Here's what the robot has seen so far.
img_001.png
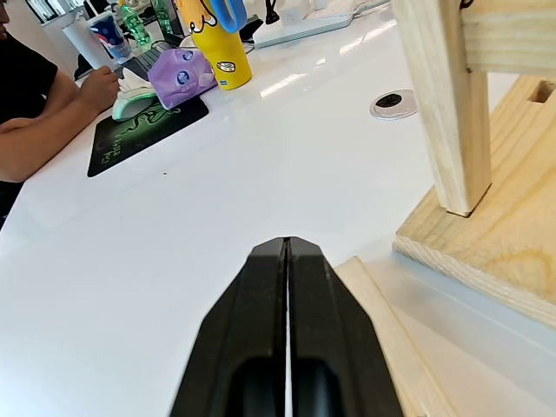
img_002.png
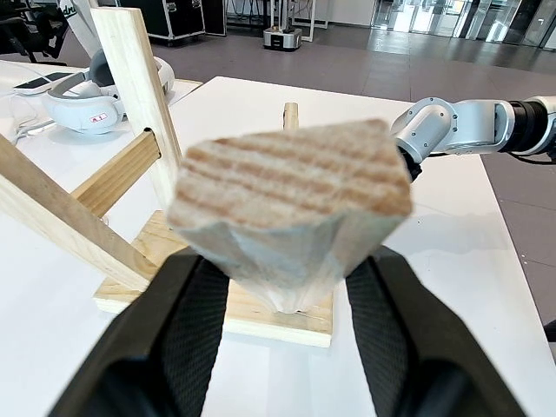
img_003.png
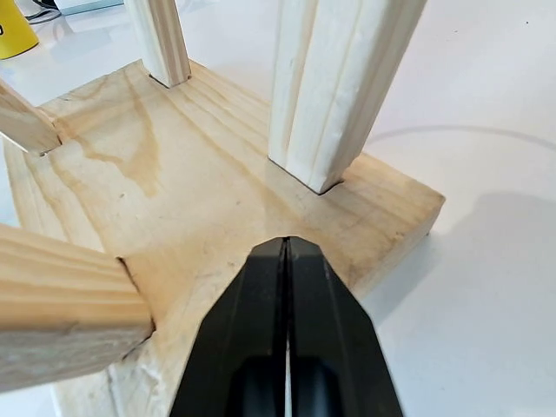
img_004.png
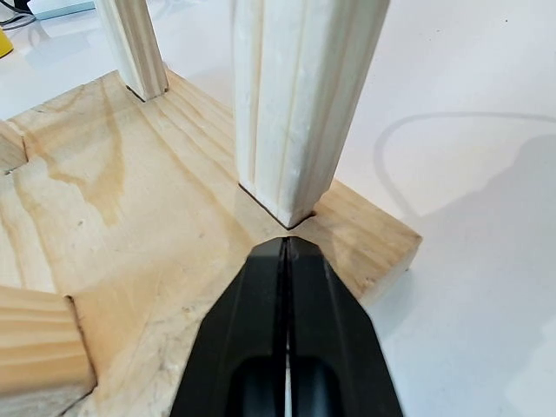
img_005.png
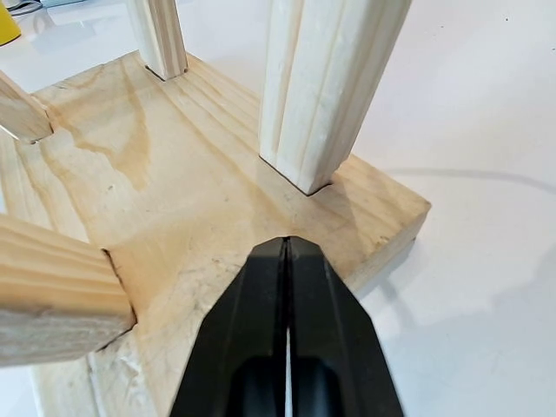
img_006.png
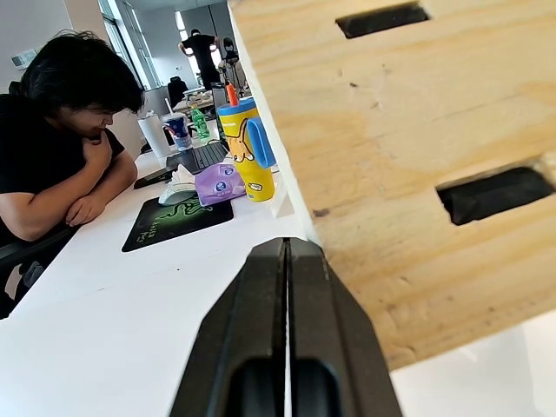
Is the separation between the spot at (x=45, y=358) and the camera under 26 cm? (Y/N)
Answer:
N
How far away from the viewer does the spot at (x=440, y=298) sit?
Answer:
Around 8.5 cm
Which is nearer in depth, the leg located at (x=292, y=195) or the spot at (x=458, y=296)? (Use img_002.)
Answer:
The leg located at (x=292, y=195)
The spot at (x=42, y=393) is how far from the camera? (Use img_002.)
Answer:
Around 22.2 cm
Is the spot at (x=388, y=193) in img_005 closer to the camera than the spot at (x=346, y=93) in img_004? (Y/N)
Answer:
N
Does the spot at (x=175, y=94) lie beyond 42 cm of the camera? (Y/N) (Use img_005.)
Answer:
N
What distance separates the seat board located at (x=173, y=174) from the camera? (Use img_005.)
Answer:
Around 13.5 cm
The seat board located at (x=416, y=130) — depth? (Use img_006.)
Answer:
Around 10.0 cm
